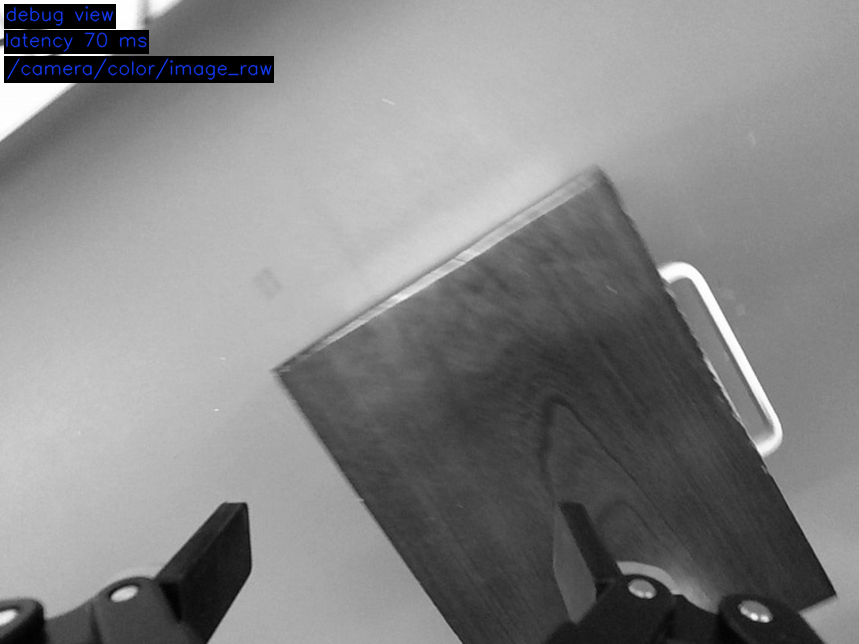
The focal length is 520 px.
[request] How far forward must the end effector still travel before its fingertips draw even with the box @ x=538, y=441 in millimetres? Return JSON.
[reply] {"estimate_mm": 188}
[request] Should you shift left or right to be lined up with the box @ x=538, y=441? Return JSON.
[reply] {"estimate": "right"}
